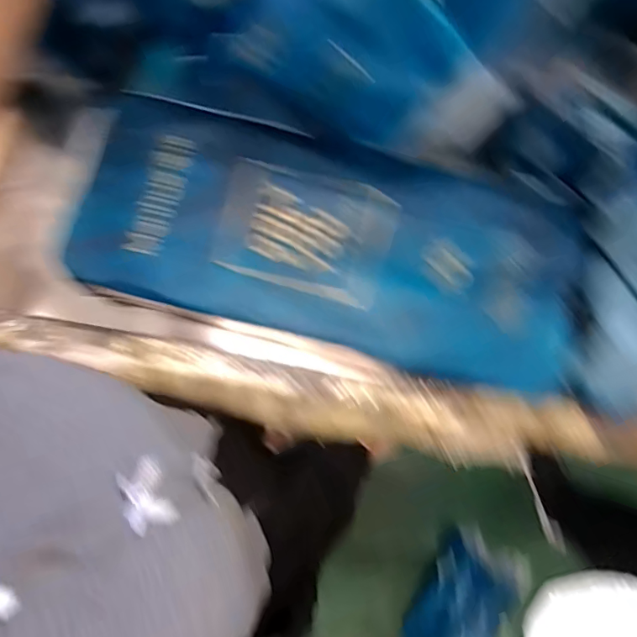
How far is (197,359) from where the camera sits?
17.40 inches

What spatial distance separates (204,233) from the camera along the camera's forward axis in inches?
19.62

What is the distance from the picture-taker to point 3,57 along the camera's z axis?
0.524 metres

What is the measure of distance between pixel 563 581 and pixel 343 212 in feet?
1.244

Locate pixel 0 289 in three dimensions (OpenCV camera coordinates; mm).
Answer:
(-389, -35, 580)

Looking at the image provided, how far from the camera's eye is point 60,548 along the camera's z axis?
198 millimetres

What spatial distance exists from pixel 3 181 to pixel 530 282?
2.065ft

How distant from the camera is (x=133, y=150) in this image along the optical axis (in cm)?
52.3

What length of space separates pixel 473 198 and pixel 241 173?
0.825 feet

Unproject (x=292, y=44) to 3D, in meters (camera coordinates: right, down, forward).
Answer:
(-0.024, -0.246, 0.425)

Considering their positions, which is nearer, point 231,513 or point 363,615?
point 231,513

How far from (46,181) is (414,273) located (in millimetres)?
488

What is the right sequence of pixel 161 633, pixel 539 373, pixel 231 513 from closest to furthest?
pixel 161 633
pixel 231 513
pixel 539 373

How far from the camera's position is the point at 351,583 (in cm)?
128.4

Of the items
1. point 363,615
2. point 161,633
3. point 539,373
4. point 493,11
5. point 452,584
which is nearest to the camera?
point 161,633

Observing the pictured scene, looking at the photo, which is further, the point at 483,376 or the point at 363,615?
the point at 363,615

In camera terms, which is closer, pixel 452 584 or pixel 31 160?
pixel 31 160

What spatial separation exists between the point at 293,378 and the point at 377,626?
3.675 feet

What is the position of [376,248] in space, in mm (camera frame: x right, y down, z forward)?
(61, -74, 502)

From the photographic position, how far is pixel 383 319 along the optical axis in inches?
19.22

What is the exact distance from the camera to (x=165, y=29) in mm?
576

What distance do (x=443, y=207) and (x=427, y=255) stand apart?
5.5 cm

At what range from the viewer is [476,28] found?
402mm
